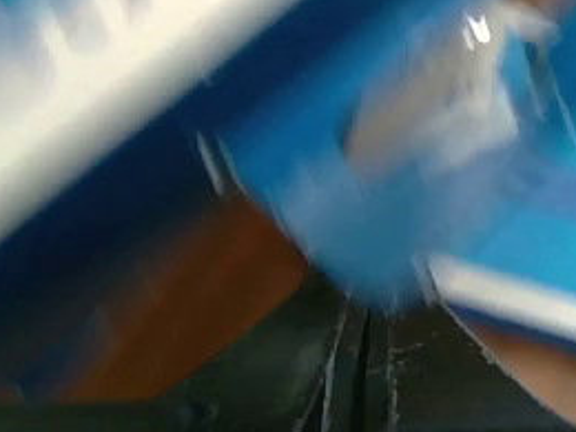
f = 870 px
[request] Let me know the depth of the surface at 89,87.
Options: 4.6 centimeters | 3.0 centimeters | 7.2 centimeters
[reply] 7.2 centimeters
[request] What's the depth of the surface at 444,69 in this frame?
Options: 4.5 centimeters | 8.4 centimeters
[reply] 8.4 centimeters
[request] Need depth of the surface at 464,94 from the camera.
Options: 5.3 centimeters | 3.4 centimeters | 8.4 centimeters
[reply] 8.4 centimeters
